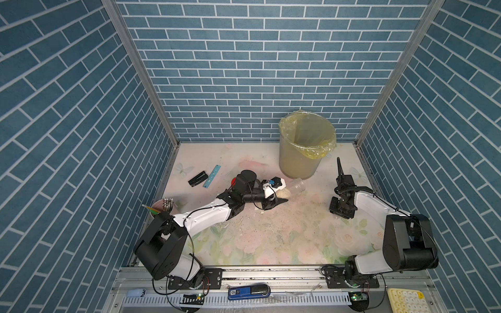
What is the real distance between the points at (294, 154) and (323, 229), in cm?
37.1
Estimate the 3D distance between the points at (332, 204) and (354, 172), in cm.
37.2
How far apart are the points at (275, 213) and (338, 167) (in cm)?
36.4
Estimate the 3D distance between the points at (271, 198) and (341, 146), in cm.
74.2
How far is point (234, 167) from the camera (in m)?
1.12
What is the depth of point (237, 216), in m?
0.92
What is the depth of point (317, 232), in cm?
87.8
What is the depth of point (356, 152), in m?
1.20
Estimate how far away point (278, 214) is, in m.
0.93
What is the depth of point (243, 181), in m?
0.63
